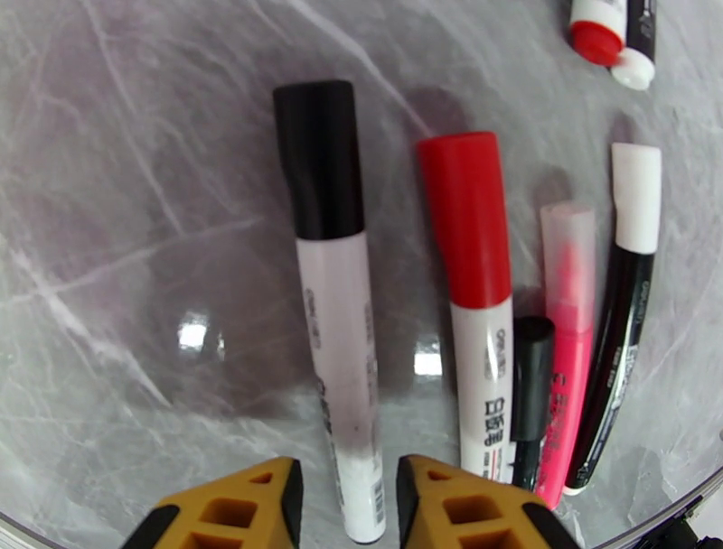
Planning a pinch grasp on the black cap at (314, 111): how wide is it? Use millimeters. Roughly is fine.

About 15 millimeters.

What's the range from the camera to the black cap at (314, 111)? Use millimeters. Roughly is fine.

Approximately 65 millimeters.

